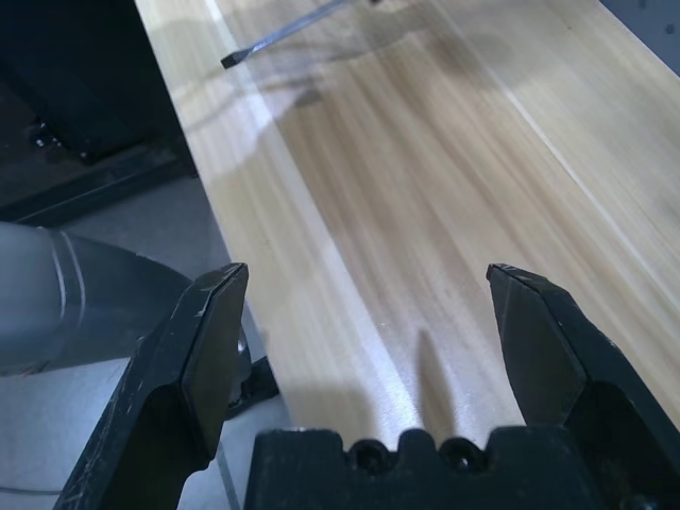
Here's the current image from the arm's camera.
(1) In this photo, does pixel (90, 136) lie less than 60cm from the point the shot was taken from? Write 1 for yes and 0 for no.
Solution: 0
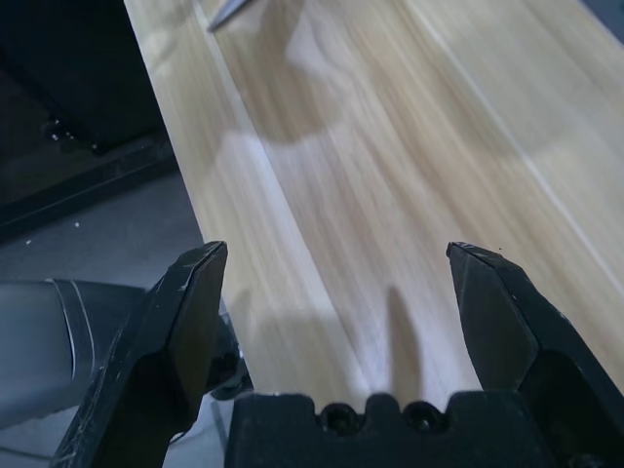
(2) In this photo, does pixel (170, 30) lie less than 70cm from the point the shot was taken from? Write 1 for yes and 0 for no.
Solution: 1
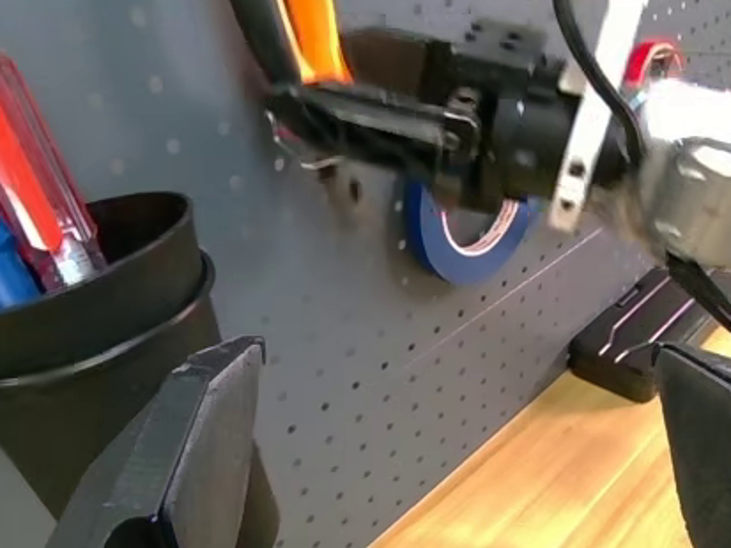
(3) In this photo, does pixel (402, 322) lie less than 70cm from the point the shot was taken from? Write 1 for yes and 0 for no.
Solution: 1
